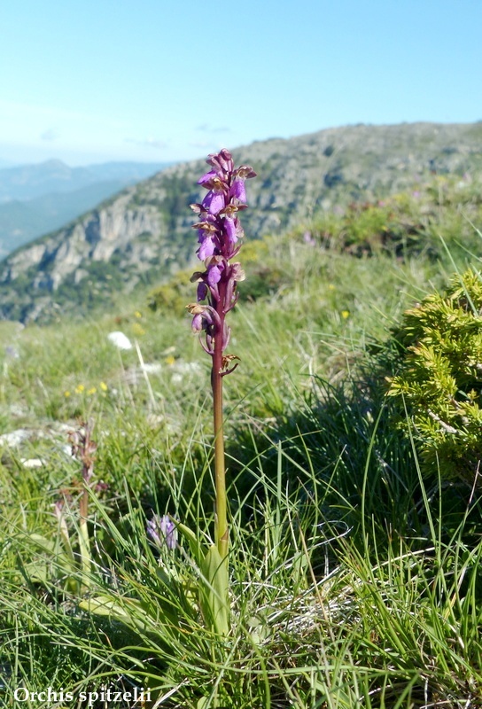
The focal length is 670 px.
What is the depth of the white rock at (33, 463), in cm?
82.1
